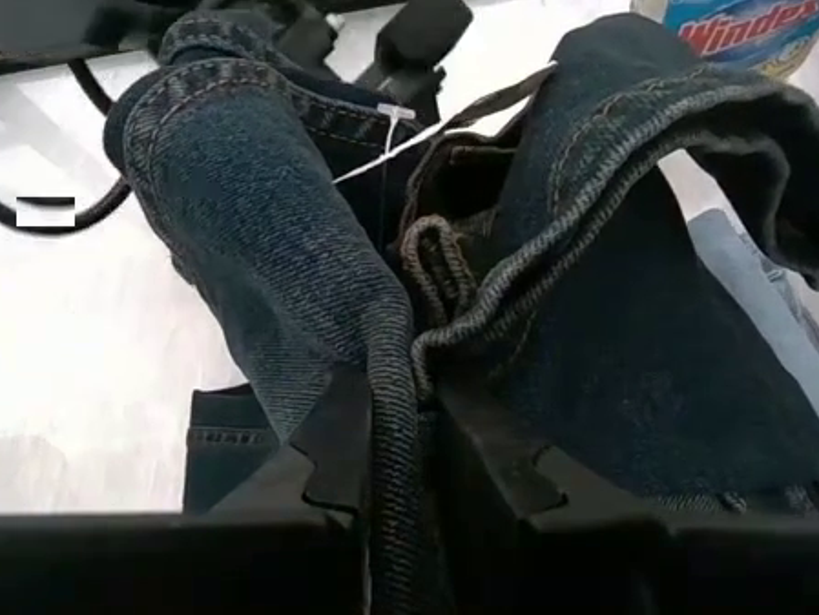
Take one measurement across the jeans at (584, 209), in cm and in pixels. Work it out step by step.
Actual size ≈ 12.6 cm
Edge pixels: (260, 402), (791, 87)
Size in the image = √((791 − 260)² + (402 − 87)²) = 617 px
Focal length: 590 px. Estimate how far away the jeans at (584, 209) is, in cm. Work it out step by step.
Depth = focal length × actual size / size in the image = 590 × 12.6 / 617 = 12.0 cm
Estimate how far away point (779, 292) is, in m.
0.31
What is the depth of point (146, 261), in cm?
45.6
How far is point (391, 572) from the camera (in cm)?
8.2
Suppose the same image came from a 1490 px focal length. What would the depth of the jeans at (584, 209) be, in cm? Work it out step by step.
Depth = focal length × actual size / size in the image = 1490 × 12.6 / 617 = 30.4 cm
